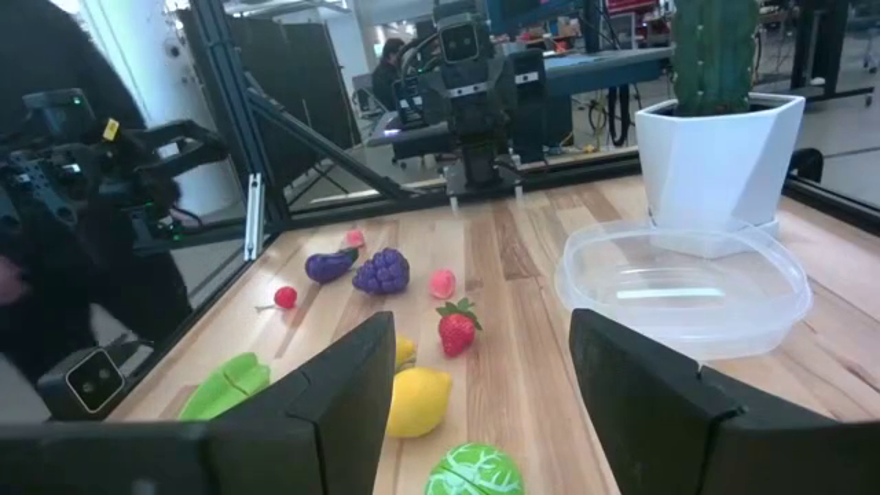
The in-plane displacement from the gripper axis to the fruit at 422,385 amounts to 0.02 metres to the left and 0.13 metres down.
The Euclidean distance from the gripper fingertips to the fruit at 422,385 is 0.21 metres.
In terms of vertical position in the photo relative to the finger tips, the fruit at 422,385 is further down.
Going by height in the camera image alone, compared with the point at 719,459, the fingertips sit higher.
